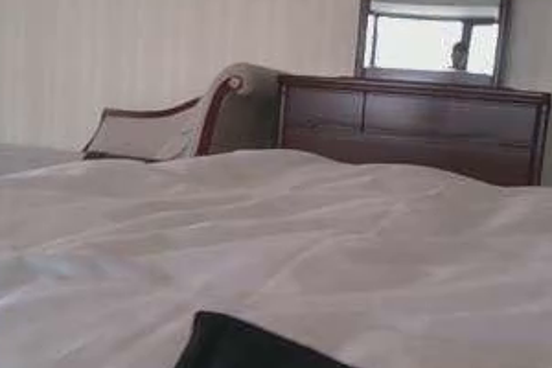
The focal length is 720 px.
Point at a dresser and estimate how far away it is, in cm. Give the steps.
Pixel: (479, 133)
Endpoints: (280, 113), (545, 141)
Size in the image = √((545 − 280)² + (141 − 113)²) = 266 px
Actual size ≈ 113.2 cm
Distance = focal length × actual size / size in the image = 720 × 113.2 / 266 = 306.4 cm
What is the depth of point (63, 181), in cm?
81.1
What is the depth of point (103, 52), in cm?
394.8
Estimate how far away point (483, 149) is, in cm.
294.8
